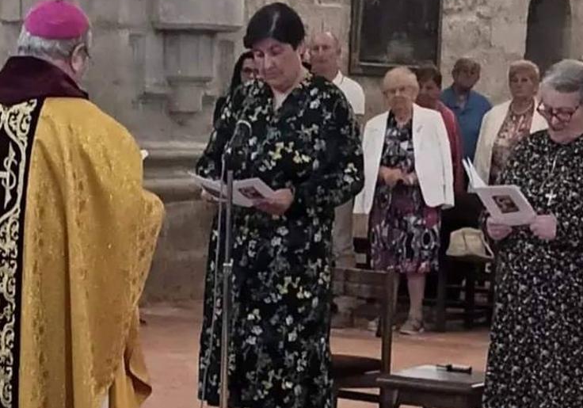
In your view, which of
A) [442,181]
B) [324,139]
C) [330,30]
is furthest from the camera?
[330,30]

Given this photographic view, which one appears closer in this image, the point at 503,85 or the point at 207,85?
the point at 207,85

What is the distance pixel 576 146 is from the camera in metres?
4.99

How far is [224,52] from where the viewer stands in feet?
35.8

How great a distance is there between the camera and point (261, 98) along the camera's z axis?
17.7ft

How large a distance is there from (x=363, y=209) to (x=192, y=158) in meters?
1.46

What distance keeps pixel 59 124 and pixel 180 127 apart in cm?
673

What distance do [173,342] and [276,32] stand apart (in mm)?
3937

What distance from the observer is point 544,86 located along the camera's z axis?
195 inches

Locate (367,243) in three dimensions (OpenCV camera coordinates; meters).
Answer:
(0.46, 0.24, 10.16)

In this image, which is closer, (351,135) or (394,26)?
(351,135)

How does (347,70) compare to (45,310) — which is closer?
(45,310)

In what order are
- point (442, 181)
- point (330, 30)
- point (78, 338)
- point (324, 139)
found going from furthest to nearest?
1. point (330, 30)
2. point (442, 181)
3. point (324, 139)
4. point (78, 338)

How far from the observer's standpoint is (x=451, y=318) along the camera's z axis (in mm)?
10483

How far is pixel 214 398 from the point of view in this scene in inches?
213

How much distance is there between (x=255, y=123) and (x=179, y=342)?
147 inches

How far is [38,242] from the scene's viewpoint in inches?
155

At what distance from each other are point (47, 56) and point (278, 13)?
52.6 inches

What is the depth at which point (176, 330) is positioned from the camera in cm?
938

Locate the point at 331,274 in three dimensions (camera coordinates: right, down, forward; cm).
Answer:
(13, 23, 560)

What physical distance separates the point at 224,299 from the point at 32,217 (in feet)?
3.43

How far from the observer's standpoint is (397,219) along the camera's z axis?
31.6ft

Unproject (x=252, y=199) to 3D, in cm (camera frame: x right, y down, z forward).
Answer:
(-12, -1, 515)
